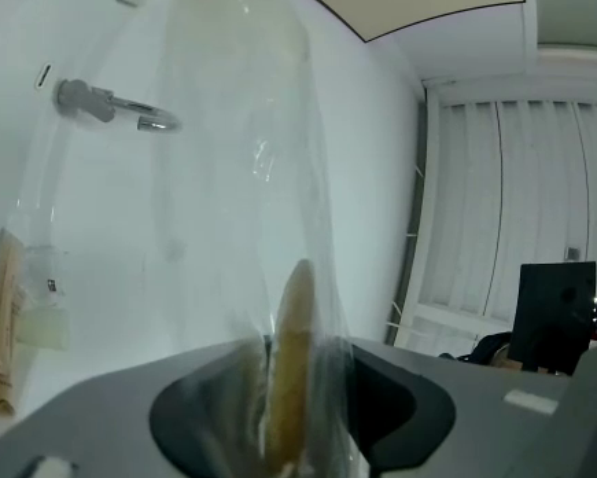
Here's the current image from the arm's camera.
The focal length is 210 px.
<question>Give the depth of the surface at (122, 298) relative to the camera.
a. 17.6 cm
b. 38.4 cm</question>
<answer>b</answer>
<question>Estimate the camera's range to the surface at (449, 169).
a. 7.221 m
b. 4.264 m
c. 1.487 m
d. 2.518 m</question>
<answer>c</answer>
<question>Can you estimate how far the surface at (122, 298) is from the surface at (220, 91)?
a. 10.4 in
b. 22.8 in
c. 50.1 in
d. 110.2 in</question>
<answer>b</answer>
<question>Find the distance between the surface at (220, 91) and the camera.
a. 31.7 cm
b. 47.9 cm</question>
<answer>b</answer>
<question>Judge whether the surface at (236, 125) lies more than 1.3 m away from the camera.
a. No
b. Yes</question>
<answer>a</answer>
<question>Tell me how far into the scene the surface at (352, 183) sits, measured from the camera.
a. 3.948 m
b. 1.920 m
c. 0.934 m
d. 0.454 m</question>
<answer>c</answer>
